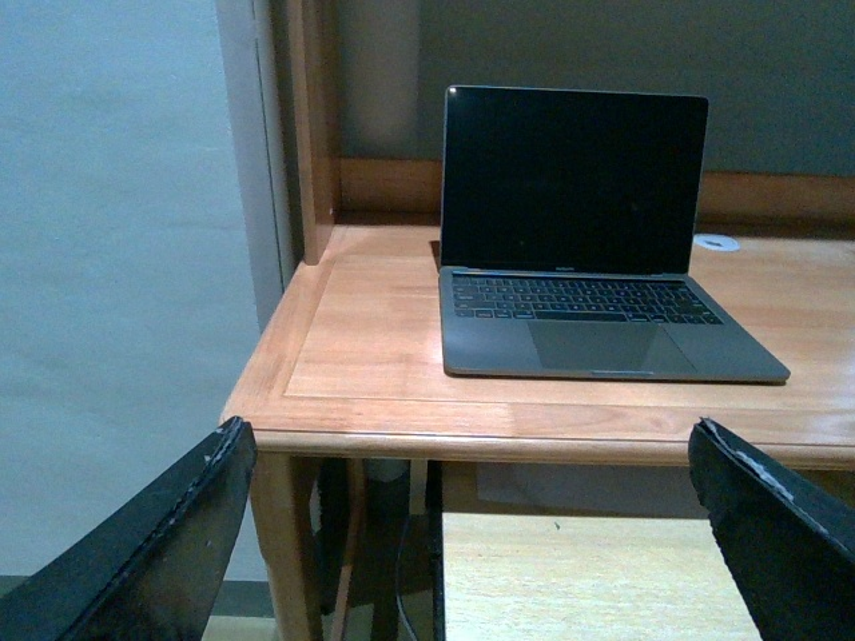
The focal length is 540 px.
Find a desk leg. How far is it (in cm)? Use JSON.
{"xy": [283, 480], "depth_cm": 42.6}
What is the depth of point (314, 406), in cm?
39.3
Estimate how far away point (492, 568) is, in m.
0.343
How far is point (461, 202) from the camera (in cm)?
58.8
